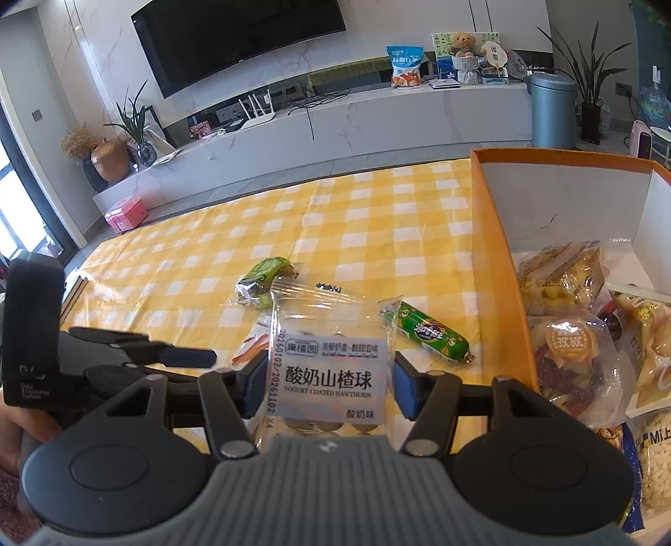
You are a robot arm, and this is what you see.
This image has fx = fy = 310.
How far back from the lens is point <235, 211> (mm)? Point <235, 211> sits about 496 mm away.
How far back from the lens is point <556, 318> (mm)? Point <556, 318> sits about 194 mm away.
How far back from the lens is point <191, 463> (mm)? Point <191, 463> sits about 49 mm away.
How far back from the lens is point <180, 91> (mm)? Point <180, 91> sits about 1759 mm away.
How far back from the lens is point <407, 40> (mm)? Point <407, 40> sits about 1342 mm away.
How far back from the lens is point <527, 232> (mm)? Point <527, 232> sits about 264 mm away.
